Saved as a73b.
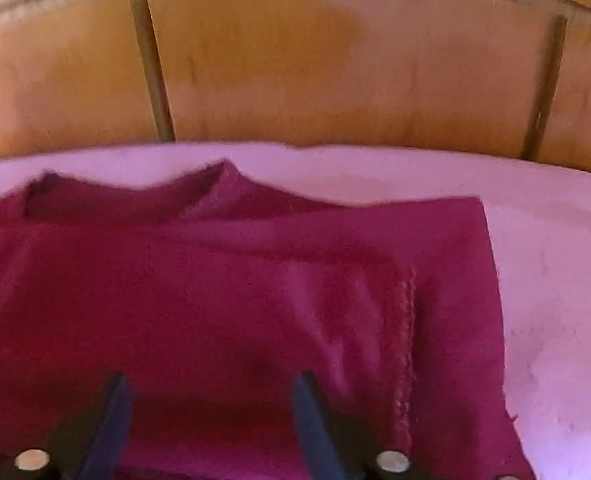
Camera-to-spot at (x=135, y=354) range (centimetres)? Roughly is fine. 14 cm
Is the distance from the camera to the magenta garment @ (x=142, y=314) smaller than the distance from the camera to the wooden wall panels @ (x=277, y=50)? Yes
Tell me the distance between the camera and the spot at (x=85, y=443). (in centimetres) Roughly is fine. 7 cm
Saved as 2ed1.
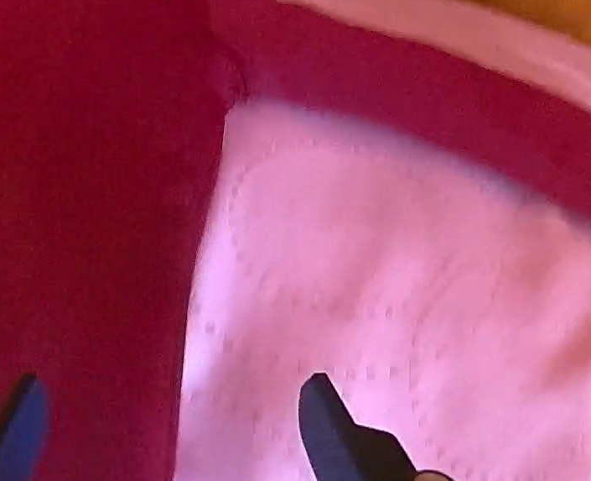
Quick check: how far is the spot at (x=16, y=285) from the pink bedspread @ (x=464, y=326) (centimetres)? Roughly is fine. 16 cm
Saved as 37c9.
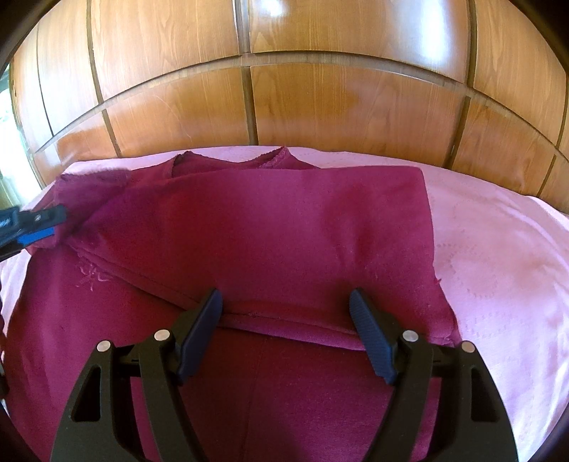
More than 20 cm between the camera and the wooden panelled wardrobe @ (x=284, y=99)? Yes
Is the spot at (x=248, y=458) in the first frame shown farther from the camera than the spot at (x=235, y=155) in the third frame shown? No
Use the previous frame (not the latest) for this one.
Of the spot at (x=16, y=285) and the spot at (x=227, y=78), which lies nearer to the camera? The spot at (x=16, y=285)
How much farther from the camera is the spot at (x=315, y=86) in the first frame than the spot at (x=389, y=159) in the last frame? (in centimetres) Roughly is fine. 5 cm
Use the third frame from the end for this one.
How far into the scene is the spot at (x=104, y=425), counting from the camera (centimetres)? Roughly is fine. 8 cm
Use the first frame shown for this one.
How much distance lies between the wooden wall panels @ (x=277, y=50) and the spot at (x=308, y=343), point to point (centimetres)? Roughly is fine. 28 cm
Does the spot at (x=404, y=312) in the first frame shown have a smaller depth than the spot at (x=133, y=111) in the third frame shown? Yes
